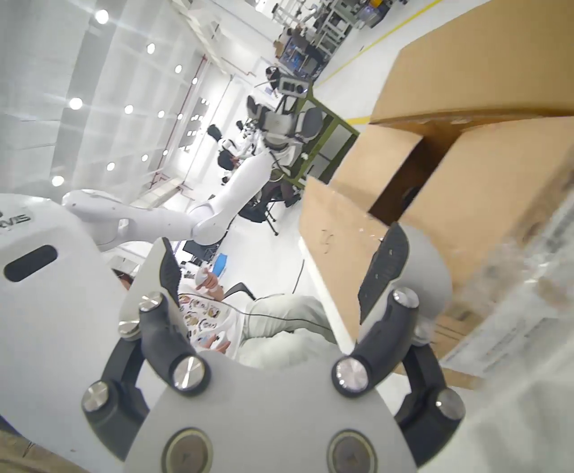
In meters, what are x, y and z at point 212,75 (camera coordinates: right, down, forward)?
(-1.892, -4.230, 5.825)

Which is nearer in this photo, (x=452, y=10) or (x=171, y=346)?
(x=171, y=346)

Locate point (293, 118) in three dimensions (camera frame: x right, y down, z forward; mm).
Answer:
(26, -221, 435)

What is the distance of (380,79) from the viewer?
7.251ft

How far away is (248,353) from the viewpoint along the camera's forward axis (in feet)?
2.861

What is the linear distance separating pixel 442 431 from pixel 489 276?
14.7cm

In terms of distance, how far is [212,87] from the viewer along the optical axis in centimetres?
593.1

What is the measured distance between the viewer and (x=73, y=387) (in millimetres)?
233

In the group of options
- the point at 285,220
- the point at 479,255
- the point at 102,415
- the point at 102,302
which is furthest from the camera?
the point at 285,220

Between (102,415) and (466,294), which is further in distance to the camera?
(466,294)

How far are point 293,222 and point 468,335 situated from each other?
2.479m

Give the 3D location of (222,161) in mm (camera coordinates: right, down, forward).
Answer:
(-787, -880, 2894)

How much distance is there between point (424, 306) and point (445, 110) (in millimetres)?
237

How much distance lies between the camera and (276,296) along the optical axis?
994 mm

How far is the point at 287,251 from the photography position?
7.950 ft

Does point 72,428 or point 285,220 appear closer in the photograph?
point 72,428

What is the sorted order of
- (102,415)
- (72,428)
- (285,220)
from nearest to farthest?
1. (102,415)
2. (72,428)
3. (285,220)

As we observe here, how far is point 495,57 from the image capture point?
167 mm

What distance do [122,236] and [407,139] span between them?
62.5cm

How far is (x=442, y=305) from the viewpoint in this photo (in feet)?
0.244

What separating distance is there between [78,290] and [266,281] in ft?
7.489

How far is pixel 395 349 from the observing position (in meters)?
0.064

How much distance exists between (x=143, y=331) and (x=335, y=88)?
4.320 metres
